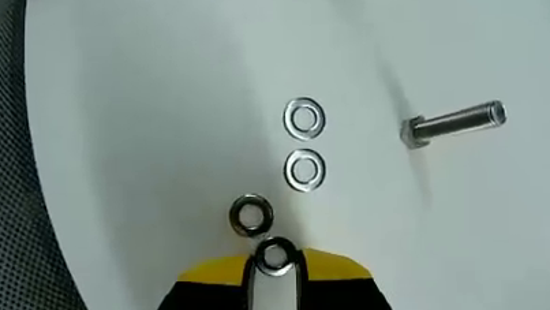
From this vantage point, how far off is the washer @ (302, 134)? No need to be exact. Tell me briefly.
Relative to the camera, the washer @ (302, 134) sits at a depth of 0.13 metres.
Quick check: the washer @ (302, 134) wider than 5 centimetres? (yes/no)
No.
